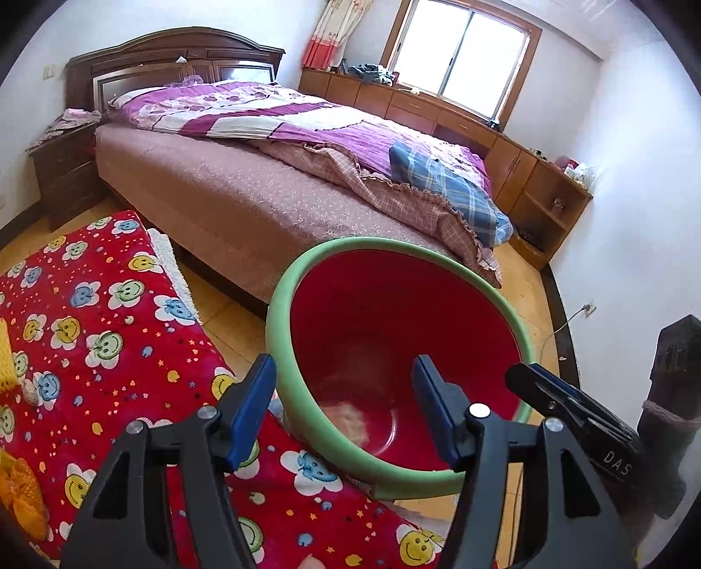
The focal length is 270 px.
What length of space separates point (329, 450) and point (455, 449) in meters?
0.097

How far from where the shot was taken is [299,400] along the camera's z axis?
144 mm

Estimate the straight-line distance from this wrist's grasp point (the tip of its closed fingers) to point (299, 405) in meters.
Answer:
0.044

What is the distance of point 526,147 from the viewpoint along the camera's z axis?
2146mm

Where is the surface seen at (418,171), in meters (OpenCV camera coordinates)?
(0.157, -0.263, 0.546)

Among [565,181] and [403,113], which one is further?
[403,113]

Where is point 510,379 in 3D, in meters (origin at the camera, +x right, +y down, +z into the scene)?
(0.101, 0.056, 0.139)

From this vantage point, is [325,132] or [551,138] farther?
[551,138]

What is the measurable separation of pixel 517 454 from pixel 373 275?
0.821 feet

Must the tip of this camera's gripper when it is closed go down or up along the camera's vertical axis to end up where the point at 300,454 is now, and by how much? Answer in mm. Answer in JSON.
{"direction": "down", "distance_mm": 65}

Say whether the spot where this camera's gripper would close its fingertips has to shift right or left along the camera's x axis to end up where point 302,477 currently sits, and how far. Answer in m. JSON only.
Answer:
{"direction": "left", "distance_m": 0.025}

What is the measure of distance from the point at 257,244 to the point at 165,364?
50.1 centimetres

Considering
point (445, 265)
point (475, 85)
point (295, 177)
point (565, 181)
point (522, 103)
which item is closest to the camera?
point (445, 265)

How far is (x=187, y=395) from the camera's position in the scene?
0.455 ft

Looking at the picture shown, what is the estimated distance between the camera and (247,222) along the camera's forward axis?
0.592 metres

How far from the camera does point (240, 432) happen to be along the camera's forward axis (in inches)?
2.77

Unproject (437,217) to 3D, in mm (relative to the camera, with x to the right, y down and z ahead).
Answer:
(187, -150, 527)

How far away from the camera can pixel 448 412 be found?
7.7 cm

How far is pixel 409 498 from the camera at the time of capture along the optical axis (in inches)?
5.32

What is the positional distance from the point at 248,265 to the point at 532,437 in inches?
27.40

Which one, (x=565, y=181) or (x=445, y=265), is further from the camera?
(x=565, y=181)

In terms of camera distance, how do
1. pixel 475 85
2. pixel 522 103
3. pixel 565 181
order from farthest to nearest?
1. pixel 475 85
2. pixel 522 103
3. pixel 565 181

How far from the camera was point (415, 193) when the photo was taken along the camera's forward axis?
0.541m

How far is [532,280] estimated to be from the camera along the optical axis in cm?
165.2

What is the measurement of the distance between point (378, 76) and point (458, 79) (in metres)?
0.970

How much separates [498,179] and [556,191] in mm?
600

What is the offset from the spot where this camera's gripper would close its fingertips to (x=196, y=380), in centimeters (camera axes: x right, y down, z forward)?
(-9.8, 2.4, 1.7)
